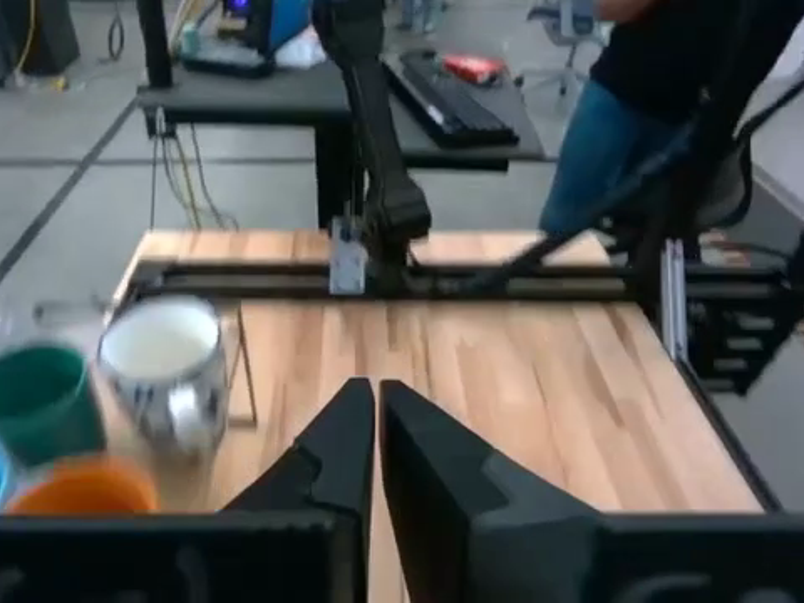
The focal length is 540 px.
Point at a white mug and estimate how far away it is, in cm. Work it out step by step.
Position in the image: (159, 344)
Endpoints: (108, 376), (225, 376)
Size in pixels = 225 - 108 = 117 px
Physical size ~ 10.4 cm
Depth = focal length * physical size / size in pixels = 540 * 10.4 / 117 = 48.0 cm
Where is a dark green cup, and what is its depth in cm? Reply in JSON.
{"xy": [29, 394], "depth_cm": 46.9}
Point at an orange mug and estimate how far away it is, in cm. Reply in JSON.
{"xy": [92, 484], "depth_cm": 33.3}
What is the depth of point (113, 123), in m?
3.288
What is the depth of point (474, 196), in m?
2.422
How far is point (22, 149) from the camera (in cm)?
304.3
